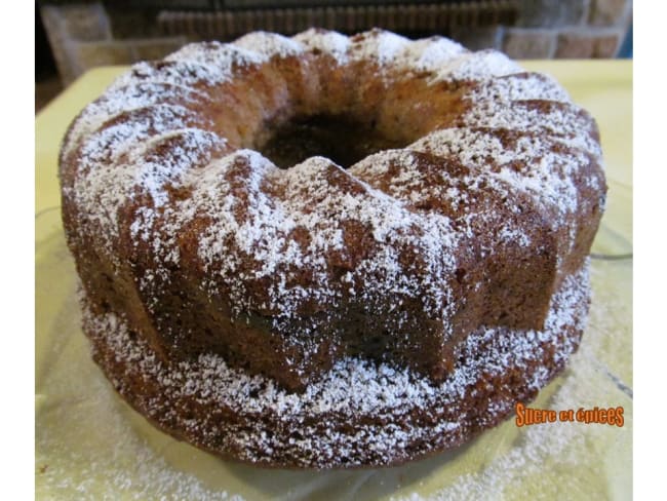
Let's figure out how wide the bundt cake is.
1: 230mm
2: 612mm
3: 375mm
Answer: 1: 230mm
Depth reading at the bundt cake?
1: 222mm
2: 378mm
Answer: 2: 378mm
